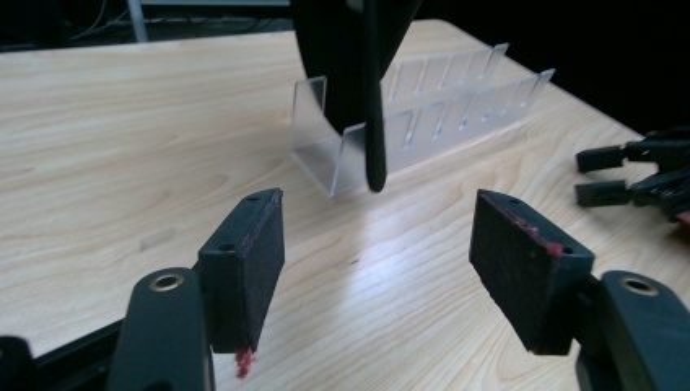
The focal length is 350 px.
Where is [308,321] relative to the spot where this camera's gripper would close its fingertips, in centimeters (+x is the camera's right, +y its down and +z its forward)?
(-3.2, 6.9, 9.9)

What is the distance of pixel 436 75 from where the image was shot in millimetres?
383

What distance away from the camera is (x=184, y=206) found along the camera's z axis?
0.253 m

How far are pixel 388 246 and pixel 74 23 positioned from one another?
1.866 meters

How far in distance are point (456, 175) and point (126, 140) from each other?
11.47 inches

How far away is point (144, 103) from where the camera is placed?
322mm

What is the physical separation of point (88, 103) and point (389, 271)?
297mm

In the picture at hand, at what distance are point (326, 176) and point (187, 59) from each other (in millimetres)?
227

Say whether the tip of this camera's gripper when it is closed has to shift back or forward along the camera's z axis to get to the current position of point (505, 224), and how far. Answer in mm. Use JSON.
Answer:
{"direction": "back", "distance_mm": 28}

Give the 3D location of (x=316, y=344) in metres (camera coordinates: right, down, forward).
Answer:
(-0.017, 0.085, 0.203)

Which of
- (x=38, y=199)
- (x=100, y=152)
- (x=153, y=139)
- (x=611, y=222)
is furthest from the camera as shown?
(x=611, y=222)

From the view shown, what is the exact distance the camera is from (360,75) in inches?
9.84

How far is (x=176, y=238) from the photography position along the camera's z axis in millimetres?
233

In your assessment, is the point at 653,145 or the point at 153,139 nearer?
the point at 153,139

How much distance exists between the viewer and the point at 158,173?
26.8 centimetres

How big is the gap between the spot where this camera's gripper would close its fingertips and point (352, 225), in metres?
0.158

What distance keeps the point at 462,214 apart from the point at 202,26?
1934 mm

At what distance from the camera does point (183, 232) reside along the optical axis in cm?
23.8

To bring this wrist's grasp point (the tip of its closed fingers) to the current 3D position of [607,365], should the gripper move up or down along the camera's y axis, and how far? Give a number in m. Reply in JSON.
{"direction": "down", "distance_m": 0.024}

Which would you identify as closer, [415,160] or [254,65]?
[415,160]

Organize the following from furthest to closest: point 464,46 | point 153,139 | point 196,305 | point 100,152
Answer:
point 464,46
point 153,139
point 100,152
point 196,305

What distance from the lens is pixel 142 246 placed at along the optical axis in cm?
22.4

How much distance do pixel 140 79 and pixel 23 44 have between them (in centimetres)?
137.3

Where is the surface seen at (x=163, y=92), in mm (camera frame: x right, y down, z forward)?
(-178, -102, 339)

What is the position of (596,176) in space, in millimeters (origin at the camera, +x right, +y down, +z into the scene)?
(272, -23, 379)

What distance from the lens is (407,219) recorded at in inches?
11.22
